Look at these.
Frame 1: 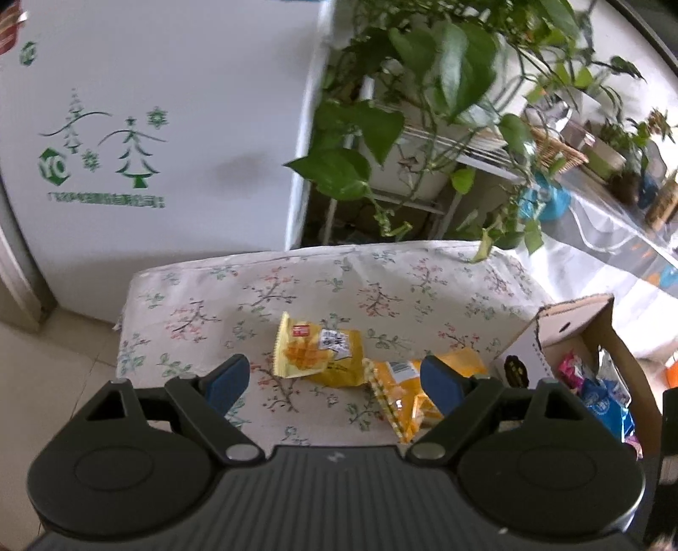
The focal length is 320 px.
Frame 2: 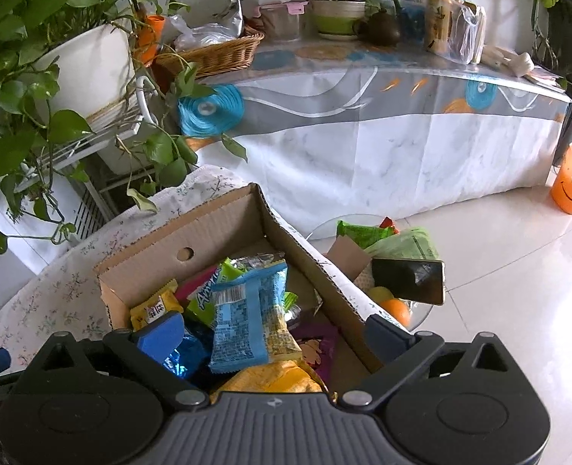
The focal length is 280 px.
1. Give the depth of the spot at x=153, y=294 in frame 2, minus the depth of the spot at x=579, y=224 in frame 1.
-15.7 centimeters.
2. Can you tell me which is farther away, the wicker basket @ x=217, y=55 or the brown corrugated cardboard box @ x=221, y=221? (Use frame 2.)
The wicker basket.
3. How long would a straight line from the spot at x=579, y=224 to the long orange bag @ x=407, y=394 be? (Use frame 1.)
Approximately 49.3 centimeters.
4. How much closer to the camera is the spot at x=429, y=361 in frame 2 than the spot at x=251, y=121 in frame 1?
18.7 centimeters.
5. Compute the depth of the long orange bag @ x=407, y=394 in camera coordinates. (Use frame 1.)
Approximately 21.7 centimeters.
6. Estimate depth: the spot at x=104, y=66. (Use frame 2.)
Approximately 28.0 centimeters.
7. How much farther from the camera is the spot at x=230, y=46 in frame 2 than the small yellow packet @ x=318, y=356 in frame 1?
12.7 centimeters.
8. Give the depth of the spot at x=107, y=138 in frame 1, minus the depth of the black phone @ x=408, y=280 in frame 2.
-20.1 centimeters.
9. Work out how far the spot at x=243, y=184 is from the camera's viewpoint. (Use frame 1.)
Approximately 30.6 centimeters.
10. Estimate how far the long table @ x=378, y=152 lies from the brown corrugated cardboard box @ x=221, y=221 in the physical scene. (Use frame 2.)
Approximately 39.5 centimeters.
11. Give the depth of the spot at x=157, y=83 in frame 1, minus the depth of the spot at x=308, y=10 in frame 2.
-30.2 centimeters.
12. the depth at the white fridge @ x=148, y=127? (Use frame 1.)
Approximately 25.2 centimeters.
